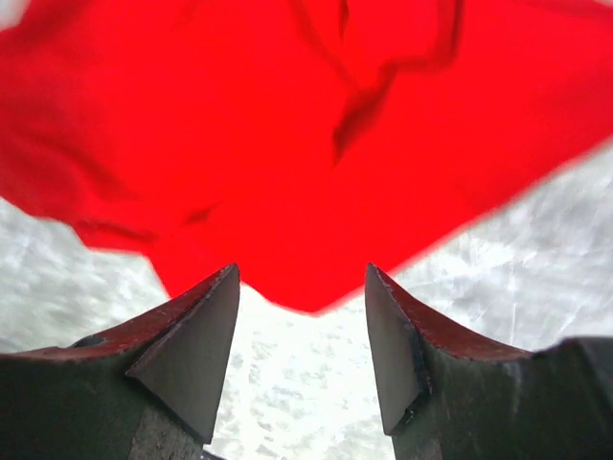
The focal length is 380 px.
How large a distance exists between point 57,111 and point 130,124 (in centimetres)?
7.7

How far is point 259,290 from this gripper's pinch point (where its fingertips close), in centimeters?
17.3

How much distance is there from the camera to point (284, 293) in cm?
30.9

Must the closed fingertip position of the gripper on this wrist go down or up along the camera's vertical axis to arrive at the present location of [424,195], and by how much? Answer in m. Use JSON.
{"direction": "up", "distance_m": 0.042}

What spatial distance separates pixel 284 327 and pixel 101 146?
0.23 metres

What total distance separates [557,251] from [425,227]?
0.09 metres

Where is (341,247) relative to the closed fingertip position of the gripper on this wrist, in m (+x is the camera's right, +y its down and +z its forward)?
(0.026, -0.004, 0.141)

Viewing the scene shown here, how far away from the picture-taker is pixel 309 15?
261mm

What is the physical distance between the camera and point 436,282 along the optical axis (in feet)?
0.91

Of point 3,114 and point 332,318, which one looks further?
point 3,114

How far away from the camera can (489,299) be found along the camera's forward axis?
0.27 metres

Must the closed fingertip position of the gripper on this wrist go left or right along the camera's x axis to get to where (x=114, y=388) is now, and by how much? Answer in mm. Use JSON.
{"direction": "left", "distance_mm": 26}

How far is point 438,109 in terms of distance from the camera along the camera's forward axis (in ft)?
0.83

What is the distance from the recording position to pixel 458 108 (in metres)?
0.25

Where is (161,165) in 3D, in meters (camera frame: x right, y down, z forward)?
(-0.129, -0.053, 0.317)

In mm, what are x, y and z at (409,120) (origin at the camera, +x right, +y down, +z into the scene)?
(66, -75, 260)

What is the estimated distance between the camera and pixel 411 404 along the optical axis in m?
0.08

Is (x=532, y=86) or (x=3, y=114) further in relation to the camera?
(x=3, y=114)

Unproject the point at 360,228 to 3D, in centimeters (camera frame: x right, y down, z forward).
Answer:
(3.5, 0.0, 28.3)

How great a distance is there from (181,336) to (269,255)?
21.8cm

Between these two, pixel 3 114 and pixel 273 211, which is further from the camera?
pixel 3 114

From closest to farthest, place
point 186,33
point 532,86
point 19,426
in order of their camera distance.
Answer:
point 19,426
point 532,86
point 186,33

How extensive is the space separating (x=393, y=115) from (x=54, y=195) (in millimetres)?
318

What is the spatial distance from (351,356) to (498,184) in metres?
0.17

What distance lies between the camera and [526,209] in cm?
25.3

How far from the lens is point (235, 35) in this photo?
276mm

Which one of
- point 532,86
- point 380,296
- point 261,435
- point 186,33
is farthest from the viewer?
point 261,435
